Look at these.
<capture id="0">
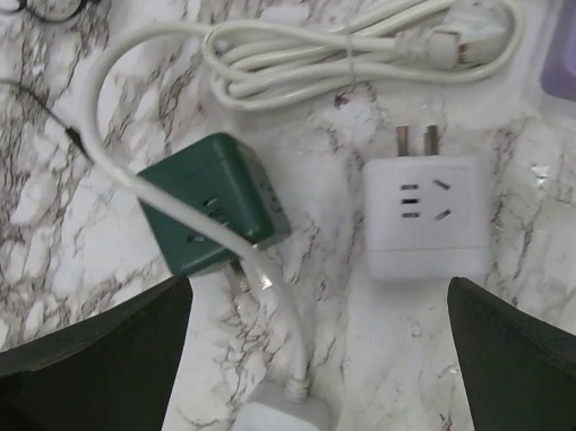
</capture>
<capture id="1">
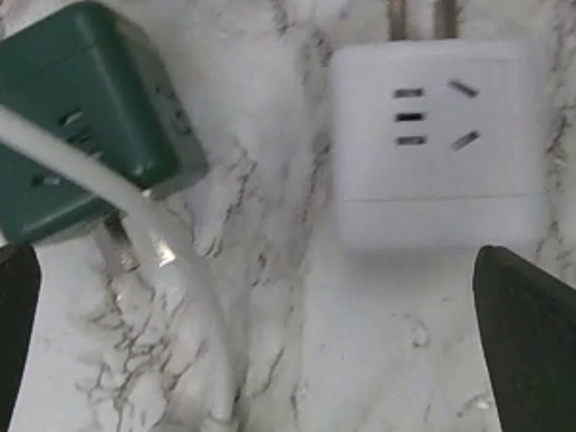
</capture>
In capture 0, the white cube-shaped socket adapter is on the right.
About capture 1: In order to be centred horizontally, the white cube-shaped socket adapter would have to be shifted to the left.
